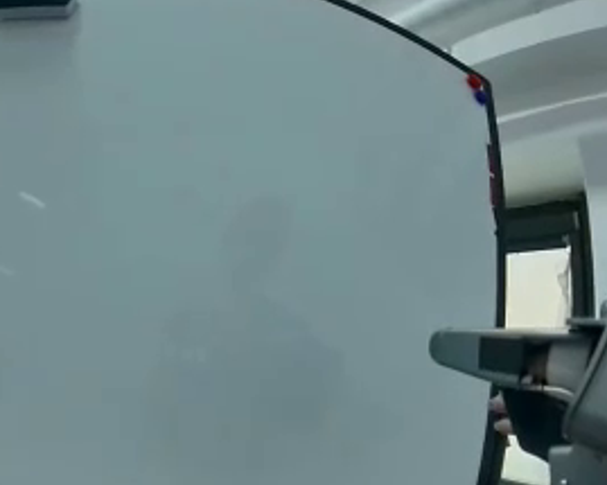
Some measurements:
| spatial distance the spot at pixel x=217, y=456 to the spot at pixel x=113, y=267 (inches) | 8.2 |
| Distance (the spot at pixel x=258, y=140, the spot at pixel x=308, y=28) (inches) | 8.9 |
| more distant: the spot at pixel x=93, y=228 or the spot at pixel x=217, y=21 | spot at pixel x=217, y=21 |
| the spot at pixel x=396, y=145 camera range (inches) | 18.4 |
| measured depth of the spot at pixel x=308, y=28 (inches) | 19.1 |
| the spot at pixel x=113, y=267-the spot at pixel x=258, y=140 closer to camera | spot at pixel x=113, y=267 |
| the spot at pixel x=217, y=456 camera distance (inches) | 10.5 |
